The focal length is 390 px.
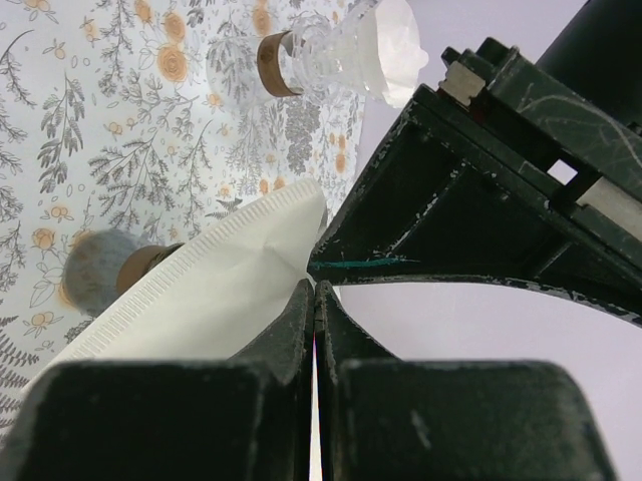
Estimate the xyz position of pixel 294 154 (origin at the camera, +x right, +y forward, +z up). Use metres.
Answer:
(-0.041, 0.650, 0.144)

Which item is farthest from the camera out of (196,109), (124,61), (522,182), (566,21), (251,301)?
(566,21)

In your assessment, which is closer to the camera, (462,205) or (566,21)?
(462,205)

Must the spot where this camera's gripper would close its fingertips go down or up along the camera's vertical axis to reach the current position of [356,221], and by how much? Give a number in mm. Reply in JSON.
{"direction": "up", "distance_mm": 25}

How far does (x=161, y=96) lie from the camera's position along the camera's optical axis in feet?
1.41

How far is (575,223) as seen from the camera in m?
0.10

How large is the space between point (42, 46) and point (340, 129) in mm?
524

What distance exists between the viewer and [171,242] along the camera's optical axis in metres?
0.46

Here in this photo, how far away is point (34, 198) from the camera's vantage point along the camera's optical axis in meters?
0.34

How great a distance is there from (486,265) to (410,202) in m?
0.03

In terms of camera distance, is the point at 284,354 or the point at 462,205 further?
the point at 462,205

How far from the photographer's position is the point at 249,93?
548 millimetres

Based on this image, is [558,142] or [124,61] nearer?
[558,142]

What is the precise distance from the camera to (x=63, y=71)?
34.6cm

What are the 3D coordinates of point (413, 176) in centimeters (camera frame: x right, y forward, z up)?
(3.0, 12.7, 2.1)

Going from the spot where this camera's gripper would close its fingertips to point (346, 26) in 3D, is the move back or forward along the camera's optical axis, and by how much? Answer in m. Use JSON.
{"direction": "forward", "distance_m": 0.223}

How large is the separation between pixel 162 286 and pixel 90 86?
0.995 ft

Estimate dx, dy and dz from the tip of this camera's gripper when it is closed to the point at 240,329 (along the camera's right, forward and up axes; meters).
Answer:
(-0.031, 0.017, -0.019)

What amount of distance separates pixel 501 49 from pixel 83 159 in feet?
1.26

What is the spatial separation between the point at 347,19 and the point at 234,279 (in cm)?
31.7

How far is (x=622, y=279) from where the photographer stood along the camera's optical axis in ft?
0.36

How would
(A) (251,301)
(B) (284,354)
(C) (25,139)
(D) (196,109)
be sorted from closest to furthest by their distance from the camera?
(B) (284,354) < (A) (251,301) < (C) (25,139) < (D) (196,109)

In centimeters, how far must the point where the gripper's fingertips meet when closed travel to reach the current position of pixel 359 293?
67.1

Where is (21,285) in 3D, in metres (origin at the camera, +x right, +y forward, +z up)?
(-0.256, 0.334, -0.037)

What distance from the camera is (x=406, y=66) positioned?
1.349 ft

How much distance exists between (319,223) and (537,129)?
9.7cm

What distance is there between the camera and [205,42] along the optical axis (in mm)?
474
